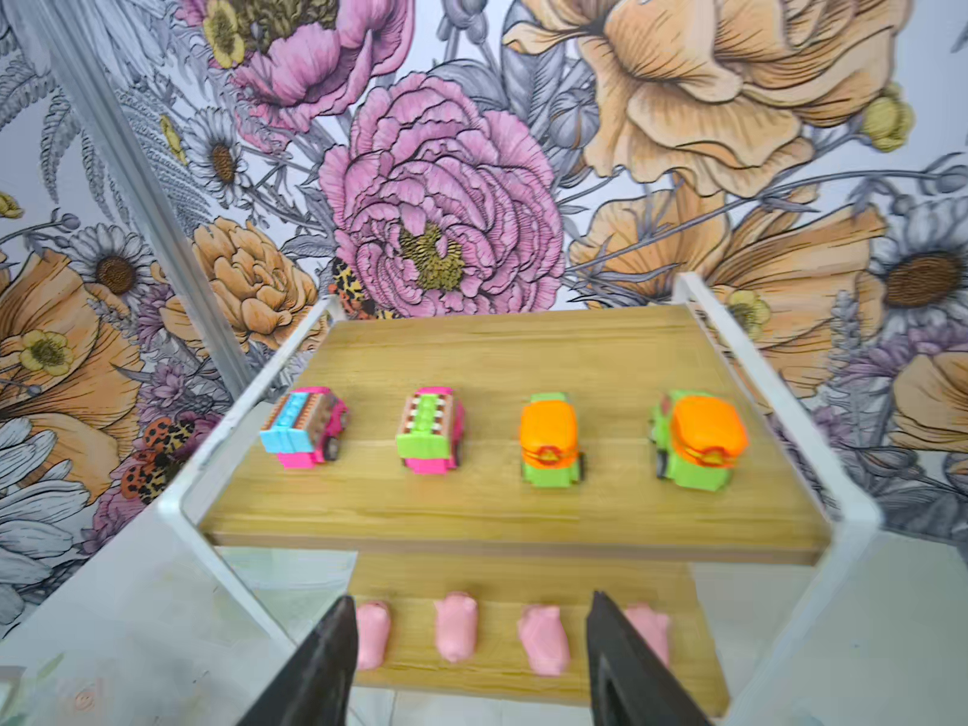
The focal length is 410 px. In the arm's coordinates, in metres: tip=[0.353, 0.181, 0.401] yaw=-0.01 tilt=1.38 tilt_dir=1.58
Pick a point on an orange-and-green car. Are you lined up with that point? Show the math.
Orange-and-green car: pixel (549, 432)
Where the gripper would land if lowered straight down: (487, 715)
Error right in the picture ≈ 0.032 m
Error up in the picture ≈ 0.084 m
Picture right, in the arm's axes = (cos(yaw), sin(yaw)) = (cos(-0.01), sin(-0.01)) = (1.000, -0.010)
Picture up, in the arm's axes = (-sin(yaw), cos(yaw)) = (0.010, 1.000)
Move = error right × picture right + error up × picture up = 0.032 × (1.000, -0.010) + 0.084 × (0.010, 1.000) = (0.033, 0.084) m
New position = tip + move = (0.353, 0.181) + (0.033, 0.084) = (0.386, 0.265) m
Length of the move = √(0.033² + 0.084²) = 0.090 m
Lined up (within 0.02 m)? 0.090 ≥ 0.02, so no
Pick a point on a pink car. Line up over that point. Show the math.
Pink car: pixel (302, 429)
Where the gripper would land if lowered straight down: (487, 715)
Error right in the picture ≈ -0.086 m
Error up in the picture ≈ 0.104 m
Picture right, in the arm's axes = (cos(yaw), sin(yaw)) = (cos(-0.01), sin(-0.01)) = (1.000, -0.010)
Picture up, in the arm's axes = (-sin(yaw), cos(yaw)) = (0.010, 1.000)
Move = error right × picture right + error up × picture up = -0.086 × (1.000, -0.010) + 0.104 × (0.010, 1.000) = (-0.085, 0.105) m
New position = tip + move = (0.353, 0.181) + (-0.085, 0.105) = (0.268, 0.286) m
Length of the move = √((-0.085)² + 0.105²) = 0.135 m
Lined up before the move (within 0.02 m)? 0.135 ≥ 0.02, so no
